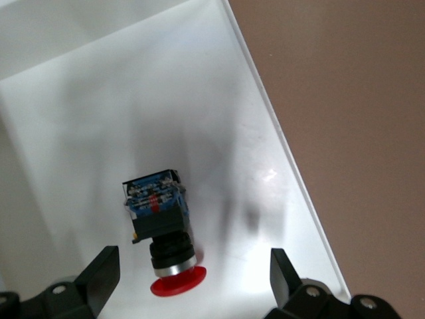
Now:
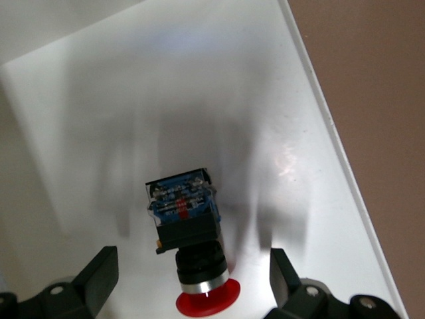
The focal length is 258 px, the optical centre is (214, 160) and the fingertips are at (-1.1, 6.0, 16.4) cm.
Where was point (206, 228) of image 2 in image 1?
[175, 220]
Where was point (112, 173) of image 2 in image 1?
[95, 175]
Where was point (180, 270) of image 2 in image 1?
[154, 257]
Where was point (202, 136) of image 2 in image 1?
[173, 142]
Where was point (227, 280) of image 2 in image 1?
[194, 265]
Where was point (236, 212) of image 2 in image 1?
[204, 207]
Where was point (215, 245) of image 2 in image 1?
[183, 235]
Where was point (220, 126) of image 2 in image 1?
[188, 133]
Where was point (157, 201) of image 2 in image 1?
[132, 198]
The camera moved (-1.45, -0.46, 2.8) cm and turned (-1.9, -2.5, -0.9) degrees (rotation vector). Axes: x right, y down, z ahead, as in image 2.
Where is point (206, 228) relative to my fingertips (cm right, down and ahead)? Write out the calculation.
In image 1: (175, 220)
Lens distortion: small
Without the rotation = (175, 220) rotated by (1.9, 2.5, 0.9) degrees = (186, 210)
Parallax in x = 186 − 206 = -20 px
Pixels from centre = 186 − 214 = -28 px
Depth = (focal length × move right − pixels from centre × move ahead) / parallax = (258 × (-1.45) − (-28) × 2.8) / (-20) = (-374.1 − (-78.4)) / (-20) = -295.7 / (-20) = 14.8 cm
Right of the camera = (x − centre x) × depth / focal length = (206 − 214) × 14.8 / 258 = -0.5 cm
Down from the camera = (y − centre y) × depth / focal length = (228 − 160) × 14.8 / 258 = 3.9 cm
From the fingertips = (right, down, depth) − fingertips = (-0.5, 3.9, 14.8) − (-1.1, 6.0, 16.4) = (0.6, -2.1, -1.6) cm
Between the fingers? no
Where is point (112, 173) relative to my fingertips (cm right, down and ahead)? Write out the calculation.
In image 1: (95, 175)
Lens distortion: small
Without the rotation = (95, 175) rotated by (1.9, 2.5, 0.9) degrees = (108, 164)
Parallax in y = 164 − 173 = -9 px, too small to triangulate
Depth ≈ 17.4 cm
Right of the camera = (x − centre x) × depth / focal length = (112 − 214) × 17.4 / 258 = -6.9 cm
Down from the camera = (y − centre y) × depth / focal length = (173 − 160) × 17.4 / 258 = 0.9 cm
From the fingertips = (right, down, depth) − fingertips = (-6.9, 0.9, 17.4) − (-1.1, 6.0, 16.4) = (-5.8, -5.1, 1.0) cm
Between the fingers? no
